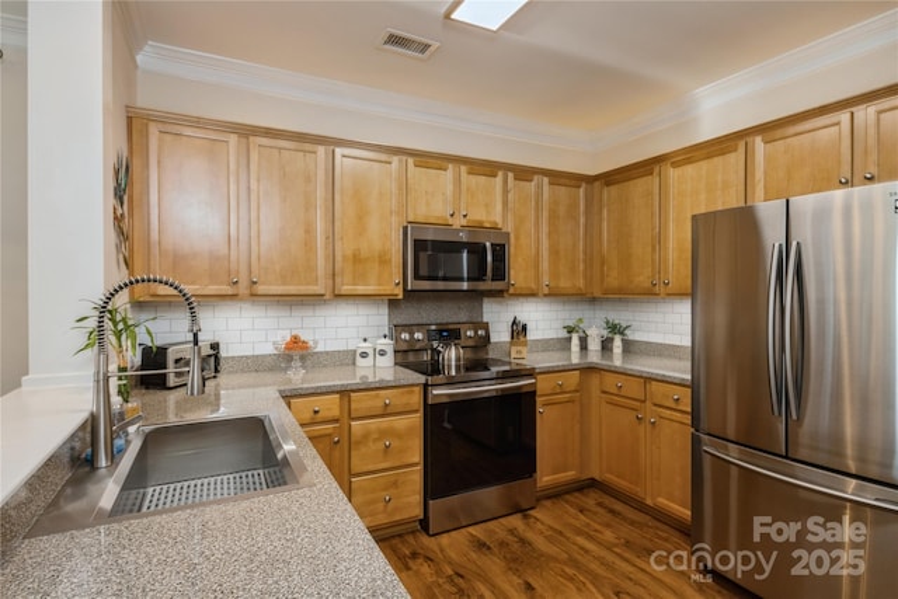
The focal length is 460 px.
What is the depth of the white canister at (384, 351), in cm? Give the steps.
Edges: (384, 334), (384, 367)
Physical size ≈ 21.4 cm
Apparent size = 367 - 334 = 33 px
Depth = focal length · physical size / apparent size = 460 · 21.4 / 33 = 298.3 cm
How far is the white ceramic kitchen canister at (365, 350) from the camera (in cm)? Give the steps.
Edges: (365, 337), (365, 367)
Physical size ≈ 18.8 cm
Apparent size = 367 - 337 = 30 px
Depth = focal length · physical size / apparent size = 460 · 18.8 / 30 = 288.3 cm
